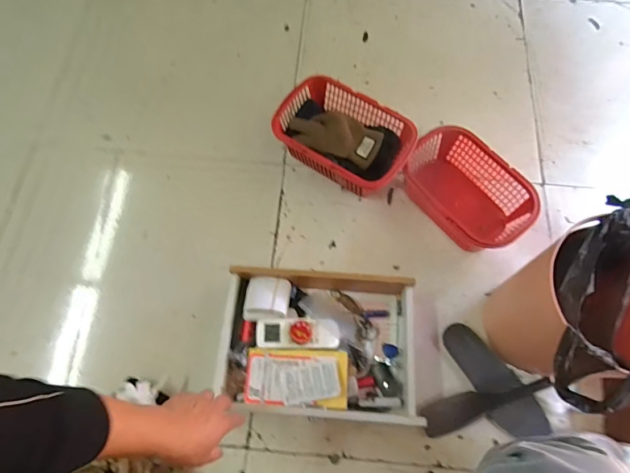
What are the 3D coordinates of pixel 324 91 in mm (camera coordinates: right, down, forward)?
(23, -341, 979)

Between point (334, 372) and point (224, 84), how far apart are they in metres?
0.795

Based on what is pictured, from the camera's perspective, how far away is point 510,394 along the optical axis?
2.482 feet

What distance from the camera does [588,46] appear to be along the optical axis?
118.3 cm

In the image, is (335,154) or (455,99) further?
(455,99)

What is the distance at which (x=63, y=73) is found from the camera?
116.5 centimetres

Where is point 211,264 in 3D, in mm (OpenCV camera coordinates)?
(-241, 65, 968)

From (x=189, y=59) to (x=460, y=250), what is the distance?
86.7 cm

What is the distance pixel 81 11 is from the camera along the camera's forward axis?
128.9cm

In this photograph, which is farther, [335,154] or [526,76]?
[526,76]

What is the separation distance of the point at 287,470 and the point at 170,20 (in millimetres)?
1215

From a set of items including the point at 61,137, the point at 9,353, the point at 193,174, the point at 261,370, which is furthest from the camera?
the point at 61,137

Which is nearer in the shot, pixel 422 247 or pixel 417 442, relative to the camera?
pixel 417 442

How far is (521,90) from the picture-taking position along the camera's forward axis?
1.112 meters

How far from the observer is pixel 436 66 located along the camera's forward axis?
3.783 ft

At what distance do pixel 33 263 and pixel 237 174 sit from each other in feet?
1.894

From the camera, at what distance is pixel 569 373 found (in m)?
0.545

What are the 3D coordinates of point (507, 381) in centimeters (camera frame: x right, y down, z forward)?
(36.0, 27.1, 78.0)

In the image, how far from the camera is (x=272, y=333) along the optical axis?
2.524 ft

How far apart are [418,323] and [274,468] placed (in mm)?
386

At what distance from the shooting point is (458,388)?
2.608ft

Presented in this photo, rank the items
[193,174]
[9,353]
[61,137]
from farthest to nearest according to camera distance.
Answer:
1. [61,137]
2. [193,174]
3. [9,353]

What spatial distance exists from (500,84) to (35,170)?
48.38 inches
